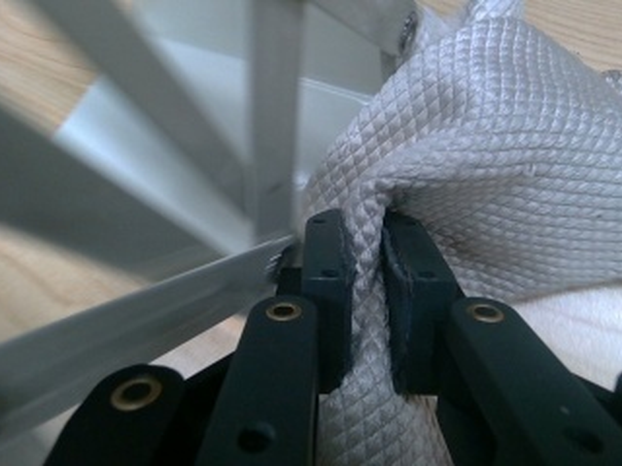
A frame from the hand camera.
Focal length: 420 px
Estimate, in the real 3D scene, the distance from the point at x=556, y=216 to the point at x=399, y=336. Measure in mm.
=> about 45 millimeters
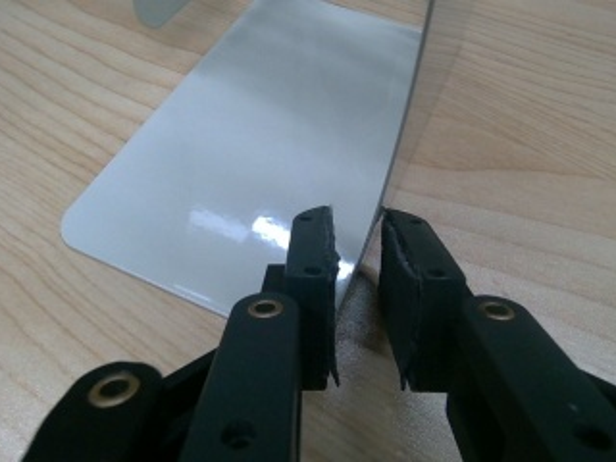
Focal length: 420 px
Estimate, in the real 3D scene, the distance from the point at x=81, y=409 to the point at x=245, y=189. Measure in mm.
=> about 84 millimeters
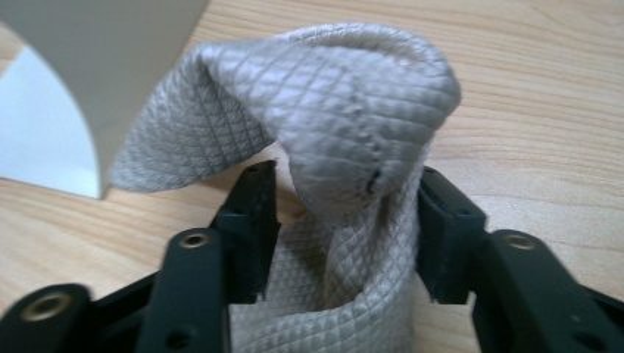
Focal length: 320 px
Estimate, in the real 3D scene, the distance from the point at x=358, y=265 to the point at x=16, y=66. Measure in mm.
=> about 205 millimeters
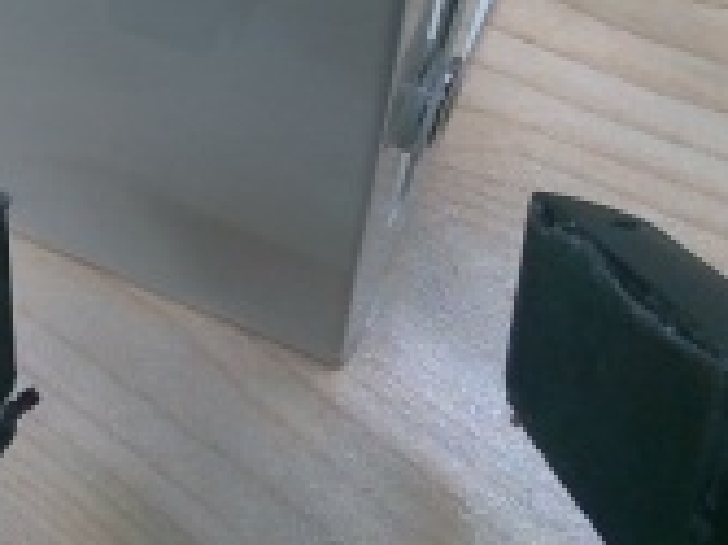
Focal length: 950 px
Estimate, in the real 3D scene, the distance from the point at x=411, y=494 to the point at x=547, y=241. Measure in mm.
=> about 45 millimeters
